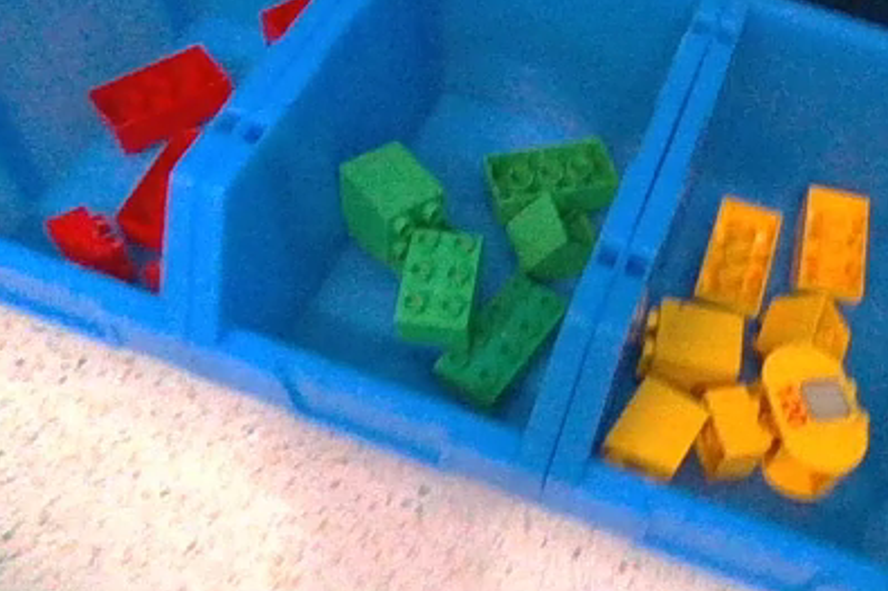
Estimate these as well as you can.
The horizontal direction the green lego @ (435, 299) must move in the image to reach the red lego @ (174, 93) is left.
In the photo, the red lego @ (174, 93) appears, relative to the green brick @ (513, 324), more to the left.
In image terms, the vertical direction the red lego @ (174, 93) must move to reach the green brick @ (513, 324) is down.
